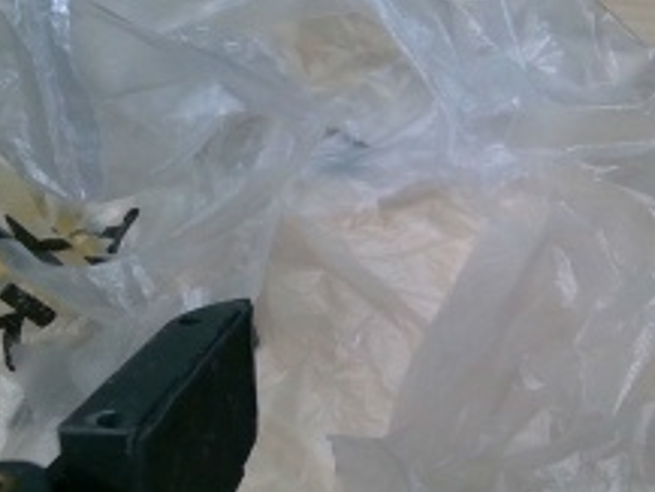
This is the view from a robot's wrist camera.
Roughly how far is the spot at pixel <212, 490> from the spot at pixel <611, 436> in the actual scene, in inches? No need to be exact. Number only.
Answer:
4
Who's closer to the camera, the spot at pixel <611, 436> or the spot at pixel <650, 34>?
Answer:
spot at pixel <611, 436>
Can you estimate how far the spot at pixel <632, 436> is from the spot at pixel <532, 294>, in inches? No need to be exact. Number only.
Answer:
2
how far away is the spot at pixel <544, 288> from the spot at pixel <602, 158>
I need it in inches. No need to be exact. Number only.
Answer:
2
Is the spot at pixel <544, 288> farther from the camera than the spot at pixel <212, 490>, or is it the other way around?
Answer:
spot at pixel <544, 288>
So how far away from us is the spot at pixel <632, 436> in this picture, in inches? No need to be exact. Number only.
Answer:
5
